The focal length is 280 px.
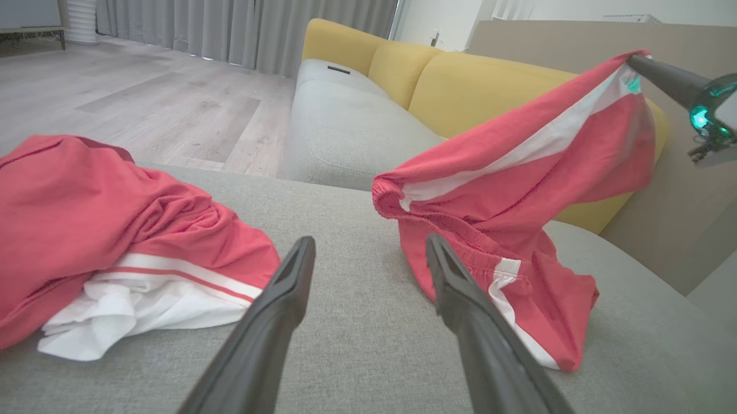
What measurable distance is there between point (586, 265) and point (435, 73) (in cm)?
124.2

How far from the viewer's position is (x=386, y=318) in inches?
9.23

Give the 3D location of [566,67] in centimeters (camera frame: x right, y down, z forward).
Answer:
(74.3, -57.2, 102.4)

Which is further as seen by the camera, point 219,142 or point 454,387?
point 219,142

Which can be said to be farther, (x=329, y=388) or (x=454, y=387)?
(x=454, y=387)

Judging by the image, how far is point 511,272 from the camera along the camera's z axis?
0.26 meters

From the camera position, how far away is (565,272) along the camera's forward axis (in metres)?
0.30

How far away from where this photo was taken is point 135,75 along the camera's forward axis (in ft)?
6.03

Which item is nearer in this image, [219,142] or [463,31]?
[219,142]

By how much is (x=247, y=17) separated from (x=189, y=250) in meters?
3.70

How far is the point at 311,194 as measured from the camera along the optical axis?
39.4 centimetres

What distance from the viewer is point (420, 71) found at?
62.06 inches

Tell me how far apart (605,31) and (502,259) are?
1.14 m

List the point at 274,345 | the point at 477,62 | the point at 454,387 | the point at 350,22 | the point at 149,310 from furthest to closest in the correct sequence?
the point at 350,22 > the point at 477,62 > the point at 454,387 > the point at 149,310 > the point at 274,345

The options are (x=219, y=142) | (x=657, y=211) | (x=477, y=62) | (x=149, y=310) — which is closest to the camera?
(x=149, y=310)

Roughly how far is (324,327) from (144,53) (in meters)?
3.43

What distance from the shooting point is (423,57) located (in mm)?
1568

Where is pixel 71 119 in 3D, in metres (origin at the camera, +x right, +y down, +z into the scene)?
(-1.252, -0.421, 1.114)

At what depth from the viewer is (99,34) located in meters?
2.67

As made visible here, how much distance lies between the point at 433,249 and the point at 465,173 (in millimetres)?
191

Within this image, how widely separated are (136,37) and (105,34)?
0.30m

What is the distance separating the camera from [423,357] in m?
0.21

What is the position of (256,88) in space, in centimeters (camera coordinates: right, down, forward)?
(-98.6, -115.9, 244.8)
